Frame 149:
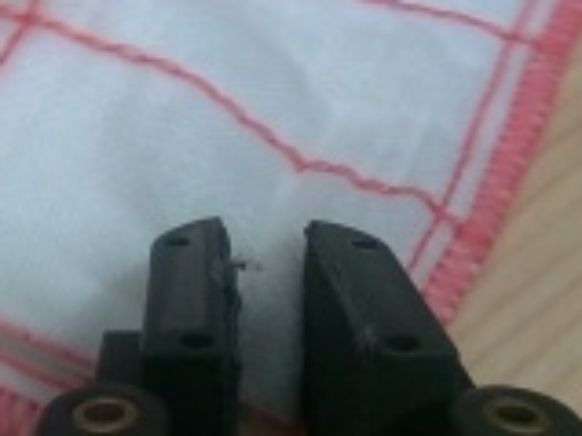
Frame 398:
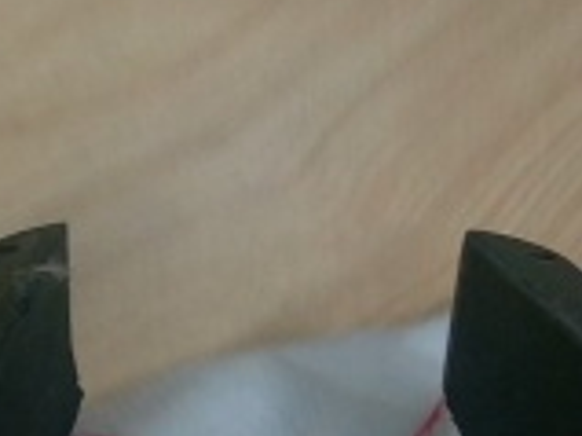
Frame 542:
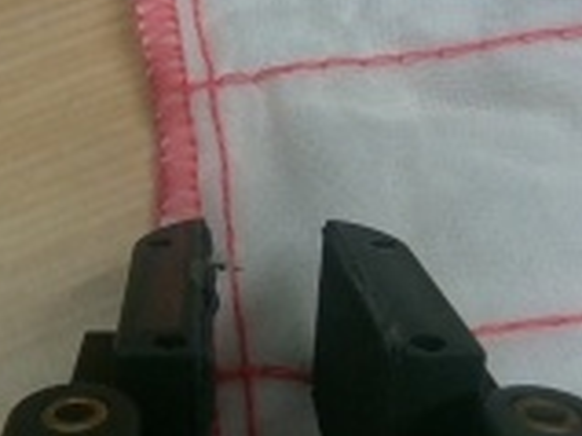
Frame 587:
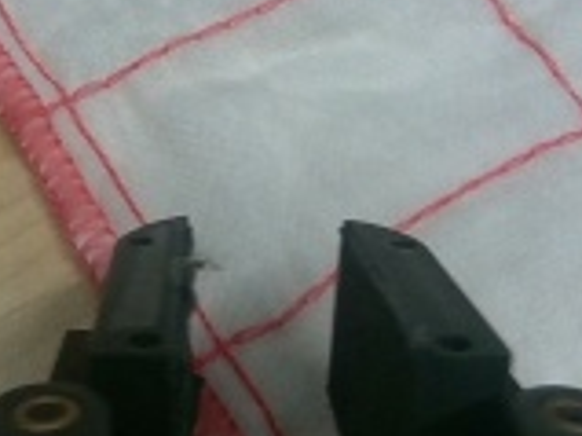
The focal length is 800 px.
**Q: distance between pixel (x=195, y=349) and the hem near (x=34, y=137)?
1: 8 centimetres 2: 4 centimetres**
2: 4 centimetres

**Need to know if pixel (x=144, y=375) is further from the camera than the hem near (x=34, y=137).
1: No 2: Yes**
1: No

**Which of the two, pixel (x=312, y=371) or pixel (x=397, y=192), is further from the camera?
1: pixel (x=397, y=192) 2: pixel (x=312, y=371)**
1: pixel (x=397, y=192)

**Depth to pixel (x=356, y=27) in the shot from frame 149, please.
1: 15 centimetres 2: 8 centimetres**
1: 15 centimetres

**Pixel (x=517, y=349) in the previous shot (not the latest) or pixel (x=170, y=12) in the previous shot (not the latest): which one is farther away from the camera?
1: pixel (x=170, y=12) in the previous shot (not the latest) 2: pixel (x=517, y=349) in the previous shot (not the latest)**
1: pixel (x=170, y=12) in the previous shot (not the latest)

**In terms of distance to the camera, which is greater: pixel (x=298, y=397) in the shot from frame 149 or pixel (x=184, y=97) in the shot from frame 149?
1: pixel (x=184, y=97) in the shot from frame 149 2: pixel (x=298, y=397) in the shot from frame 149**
1: pixel (x=184, y=97) in the shot from frame 149

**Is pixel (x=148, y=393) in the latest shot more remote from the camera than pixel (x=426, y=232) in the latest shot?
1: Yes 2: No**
2: No

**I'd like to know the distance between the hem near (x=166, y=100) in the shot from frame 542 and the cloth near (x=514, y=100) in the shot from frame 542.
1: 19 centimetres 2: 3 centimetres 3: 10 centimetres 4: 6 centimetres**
4: 6 centimetres

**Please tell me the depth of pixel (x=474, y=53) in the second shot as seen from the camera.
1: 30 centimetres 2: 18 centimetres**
2: 18 centimetres

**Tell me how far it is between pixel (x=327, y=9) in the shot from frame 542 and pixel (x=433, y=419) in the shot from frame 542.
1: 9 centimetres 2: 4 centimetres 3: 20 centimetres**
1: 9 centimetres

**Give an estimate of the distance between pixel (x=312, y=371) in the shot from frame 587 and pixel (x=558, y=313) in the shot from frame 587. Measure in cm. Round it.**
4 centimetres

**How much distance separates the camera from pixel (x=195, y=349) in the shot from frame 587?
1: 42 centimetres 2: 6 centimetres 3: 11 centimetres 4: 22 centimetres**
3: 11 centimetres

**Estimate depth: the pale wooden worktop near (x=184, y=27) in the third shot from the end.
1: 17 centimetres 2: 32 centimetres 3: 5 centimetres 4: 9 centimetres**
1: 17 centimetres

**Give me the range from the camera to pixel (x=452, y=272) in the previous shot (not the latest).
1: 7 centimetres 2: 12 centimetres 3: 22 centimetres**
2: 12 centimetres

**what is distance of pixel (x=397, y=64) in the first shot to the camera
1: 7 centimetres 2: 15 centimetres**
2: 15 centimetres

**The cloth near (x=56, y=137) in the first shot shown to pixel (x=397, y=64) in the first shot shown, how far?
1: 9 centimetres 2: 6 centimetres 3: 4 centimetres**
2: 6 centimetres

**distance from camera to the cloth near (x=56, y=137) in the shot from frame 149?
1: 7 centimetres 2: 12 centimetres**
2: 12 centimetres

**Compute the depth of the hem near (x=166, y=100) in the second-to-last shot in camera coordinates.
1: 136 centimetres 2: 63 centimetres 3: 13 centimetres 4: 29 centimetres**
3: 13 centimetres

